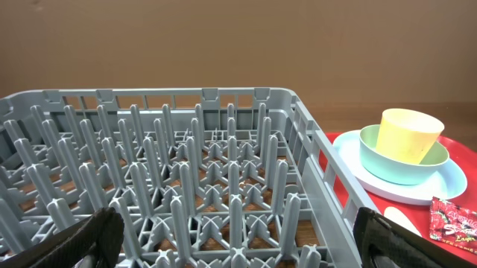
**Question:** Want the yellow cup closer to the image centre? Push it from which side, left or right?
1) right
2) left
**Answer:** 1)

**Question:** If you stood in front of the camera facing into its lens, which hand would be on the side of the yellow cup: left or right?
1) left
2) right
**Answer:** 1)

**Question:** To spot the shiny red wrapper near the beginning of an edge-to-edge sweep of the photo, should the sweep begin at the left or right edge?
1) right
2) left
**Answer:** 1)

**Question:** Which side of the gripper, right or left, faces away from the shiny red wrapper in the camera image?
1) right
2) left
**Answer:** 2)

